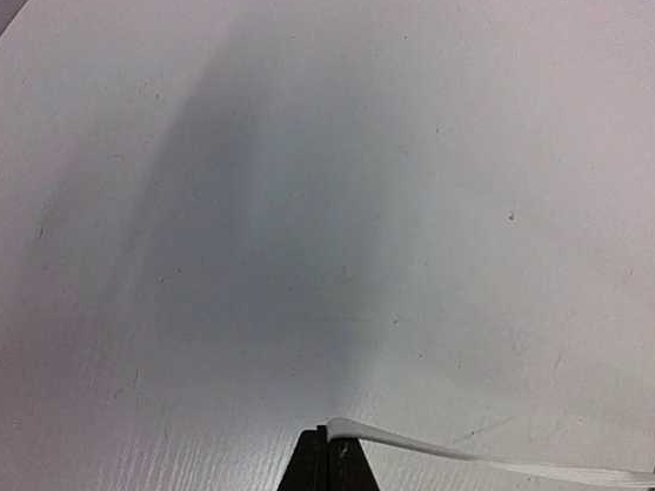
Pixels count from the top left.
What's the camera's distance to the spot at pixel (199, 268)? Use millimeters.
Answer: 175 millimeters.
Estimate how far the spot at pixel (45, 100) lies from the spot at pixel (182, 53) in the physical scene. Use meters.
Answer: 0.084 meters.
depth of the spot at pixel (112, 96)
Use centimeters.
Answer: 18.2 centimeters.
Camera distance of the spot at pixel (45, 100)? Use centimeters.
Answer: 17.5 centimeters.
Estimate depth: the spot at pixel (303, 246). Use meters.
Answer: 0.184 meters.
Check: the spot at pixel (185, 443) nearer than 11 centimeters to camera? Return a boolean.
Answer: False
